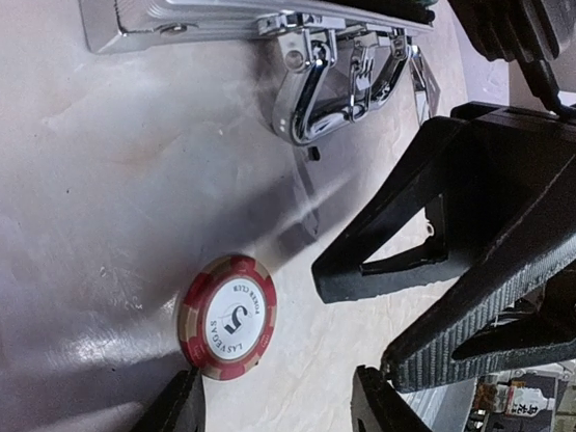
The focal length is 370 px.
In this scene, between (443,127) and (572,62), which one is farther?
(443,127)

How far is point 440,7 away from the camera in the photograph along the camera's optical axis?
15.64 inches

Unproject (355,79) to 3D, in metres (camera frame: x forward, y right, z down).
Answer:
(0.136, 0.027, -0.054)

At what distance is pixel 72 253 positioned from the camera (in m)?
0.07

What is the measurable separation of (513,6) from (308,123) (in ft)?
0.26

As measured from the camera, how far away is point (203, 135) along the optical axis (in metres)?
0.10

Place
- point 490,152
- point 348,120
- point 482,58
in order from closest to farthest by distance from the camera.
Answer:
1. point 490,152
2. point 348,120
3. point 482,58

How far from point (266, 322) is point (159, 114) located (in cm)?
7.4

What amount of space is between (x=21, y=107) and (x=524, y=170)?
141 mm

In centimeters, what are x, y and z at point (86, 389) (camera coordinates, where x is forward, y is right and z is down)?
(7.1, -4.7, 4.2)

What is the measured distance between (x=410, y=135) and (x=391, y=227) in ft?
0.53

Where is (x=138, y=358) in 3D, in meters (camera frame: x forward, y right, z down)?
(0.084, -0.038, 0.037)

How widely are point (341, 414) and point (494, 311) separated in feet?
0.45

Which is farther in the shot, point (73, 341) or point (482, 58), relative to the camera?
point (482, 58)

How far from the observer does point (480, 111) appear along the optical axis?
0.13m

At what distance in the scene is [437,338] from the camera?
0.07m

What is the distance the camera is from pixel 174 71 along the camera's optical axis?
9.1cm

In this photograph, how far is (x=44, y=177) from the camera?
6.5 centimetres

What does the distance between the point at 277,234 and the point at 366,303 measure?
0.297ft

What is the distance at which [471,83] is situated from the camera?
0.55 meters

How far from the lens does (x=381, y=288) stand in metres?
0.12

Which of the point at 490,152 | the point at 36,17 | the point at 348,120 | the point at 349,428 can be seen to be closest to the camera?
the point at 36,17

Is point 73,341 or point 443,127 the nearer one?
point 73,341
